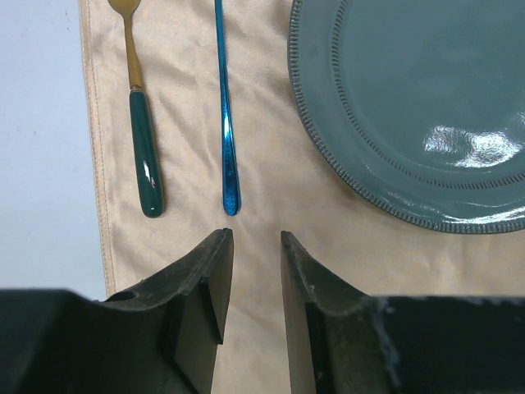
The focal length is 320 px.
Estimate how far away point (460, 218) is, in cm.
18.9
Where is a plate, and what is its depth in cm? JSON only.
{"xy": [408, 88], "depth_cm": 19.5}
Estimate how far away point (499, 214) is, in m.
0.189
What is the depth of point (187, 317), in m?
0.068
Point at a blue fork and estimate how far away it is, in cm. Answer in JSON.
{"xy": [230, 174], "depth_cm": 21.0}
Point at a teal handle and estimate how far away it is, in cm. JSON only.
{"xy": [146, 162], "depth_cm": 20.4}
